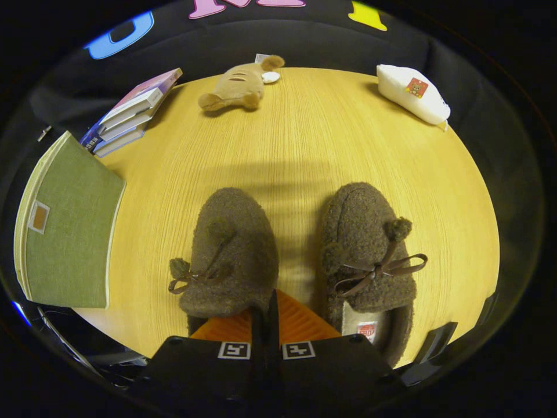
the table near (309, 145) depth estimate - 0.258 metres
farther item, the surface at (295, 233) vs the surface at (138, 176) - the surface at (138, 176)
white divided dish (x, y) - no white divided dish in this image
